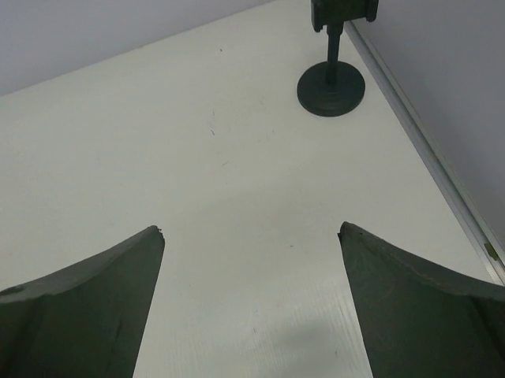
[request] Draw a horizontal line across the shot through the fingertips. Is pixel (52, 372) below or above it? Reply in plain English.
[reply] In the shot, pixel (52, 372) is below the fingertips.
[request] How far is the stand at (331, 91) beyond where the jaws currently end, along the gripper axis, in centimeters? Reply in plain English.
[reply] The gripper's remaining advance to be level with the stand at (331, 91) is 37 cm.
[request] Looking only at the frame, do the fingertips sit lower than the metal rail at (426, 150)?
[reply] Yes.
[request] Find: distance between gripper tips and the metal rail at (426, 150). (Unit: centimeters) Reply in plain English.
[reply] Right now, the metal rail at (426, 150) is 42 cm from the gripper tips.
